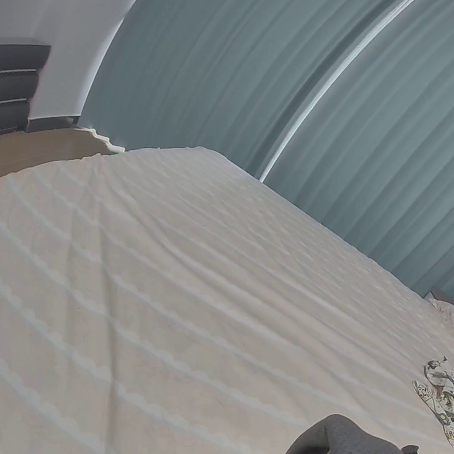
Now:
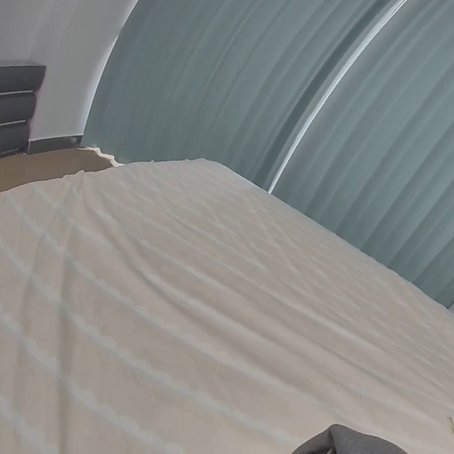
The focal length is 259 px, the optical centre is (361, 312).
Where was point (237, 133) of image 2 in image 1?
[234, 123]
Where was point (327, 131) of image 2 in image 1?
[319, 127]
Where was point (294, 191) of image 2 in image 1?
[285, 180]
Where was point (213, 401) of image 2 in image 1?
[228, 345]
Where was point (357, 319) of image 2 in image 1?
[339, 297]
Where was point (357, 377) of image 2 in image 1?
[337, 340]
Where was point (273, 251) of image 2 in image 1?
[268, 235]
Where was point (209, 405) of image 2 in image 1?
[225, 347]
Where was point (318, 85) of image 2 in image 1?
[313, 83]
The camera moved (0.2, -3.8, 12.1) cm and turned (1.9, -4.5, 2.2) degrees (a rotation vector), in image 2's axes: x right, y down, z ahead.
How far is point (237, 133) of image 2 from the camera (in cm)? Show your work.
Match in image 1: (234, 123)
Lens distortion: too large to triangulate
Depth ≈ 119.4 cm
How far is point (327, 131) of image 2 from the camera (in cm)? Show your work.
Match in image 1: (319, 127)
Lens distortion: too large to triangulate
Depth ≈ 121.7 cm
